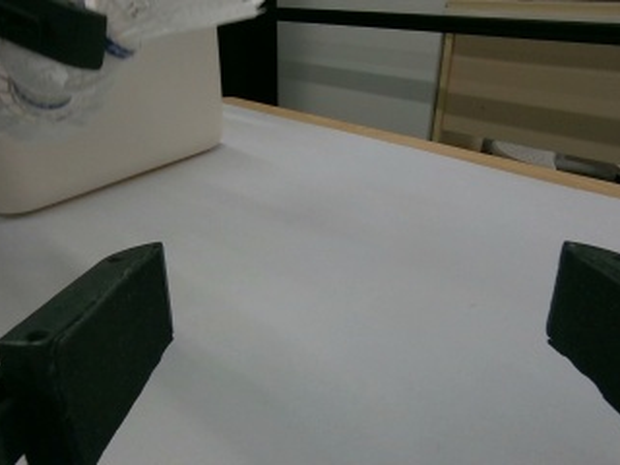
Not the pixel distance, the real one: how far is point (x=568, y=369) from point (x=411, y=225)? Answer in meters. 0.15 metres
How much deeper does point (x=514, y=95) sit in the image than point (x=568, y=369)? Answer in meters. 1.12 metres
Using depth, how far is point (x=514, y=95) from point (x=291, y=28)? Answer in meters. 0.92 metres
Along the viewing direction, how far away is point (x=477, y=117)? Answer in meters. 1.43 metres
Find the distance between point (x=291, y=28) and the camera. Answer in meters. 1.72 metres
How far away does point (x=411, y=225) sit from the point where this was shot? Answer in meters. 0.33 metres
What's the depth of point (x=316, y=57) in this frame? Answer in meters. 1.70 metres
